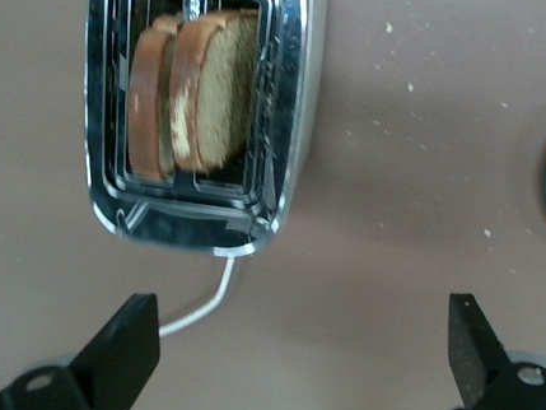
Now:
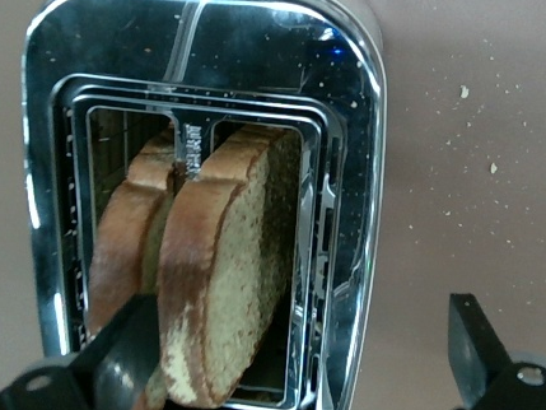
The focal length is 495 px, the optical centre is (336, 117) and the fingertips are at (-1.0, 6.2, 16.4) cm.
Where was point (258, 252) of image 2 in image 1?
[231, 88]
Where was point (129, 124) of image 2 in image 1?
[152, 3]
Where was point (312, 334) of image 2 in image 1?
[262, 143]
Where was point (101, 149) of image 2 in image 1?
[135, 17]
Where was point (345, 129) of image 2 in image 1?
[286, 1]
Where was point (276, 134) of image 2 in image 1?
[246, 13]
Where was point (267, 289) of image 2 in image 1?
[235, 123]
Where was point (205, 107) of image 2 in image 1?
out of view
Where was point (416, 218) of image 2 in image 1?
[353, 125]
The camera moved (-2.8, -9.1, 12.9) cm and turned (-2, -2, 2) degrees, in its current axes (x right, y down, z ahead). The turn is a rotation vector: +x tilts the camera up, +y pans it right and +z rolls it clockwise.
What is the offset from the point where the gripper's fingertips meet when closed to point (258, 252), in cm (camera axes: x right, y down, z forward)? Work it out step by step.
In image 1: (231, 88)
Lens distortion: small
With the camera's turn undone = (231, 88) rotated by (2, 2, -2) degrees = (247, 74)
Shift in y = 74 - 252 = -178 px
Pixels from centre = 74 - 117 = -43 px
Depth = (focal length * move down - pixels from centre * move ahead) / shift = (495 * (-9.1) - (-43) * 12.9) / (-178) = (-4504.5 - (-554.7)) / (-178) = -3949.8 / (-178) = 22.2 cm
Right of the camera = (x - centre x) * depth / focal length = (258 - 336) * 22.2 / 495 = -3.5 cm
Down from the camera = (y - centre y) * depth / focal length = (252 - 117) * 22.2 / 495 = 6.1 cm
Offset = (right, down, depth) - fingertips = (-3.5, 6.1, 22.2) - (-1.0, 6.2, 16.4) = (-2.5, -0.1, 5.8) cm
Between the fingers? no
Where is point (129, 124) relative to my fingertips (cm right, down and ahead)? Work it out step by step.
In image 1: (152, 3)
Lens distortion: small
With the camera's turn undone = (152, 3) rotated by (2, 2, -2) degrees = (166, -8)
Shift in y = -8 - 124 = -132 px
Pixels from centre = -8 - 117 = -125 px
Depth = (focal length * move down - pixels from centre * move ahead) / shift = (495 * (-9.1) - (-125) * 12.9) / (-132) = (-4504.5 - (-1612.5)) / (-132) = -2892 / (-132) = 21.9 cm
Right of the camera = (x - centre x) * depth / focal length = (129 - 336) * 21.9 / 495 = -9.2 cm
Down from the camera = (y - centre y) * depth / focal length = (124 - 117) * 21.9 / 495 = 0.3 cm
Offset = (right, down, depth) - fingertips = (-9.2, 0.3, 21.9) - (-1.0, 6.2, 16.4) = (-8.2, -5.9, 5.5) cm
Between the fingers? no
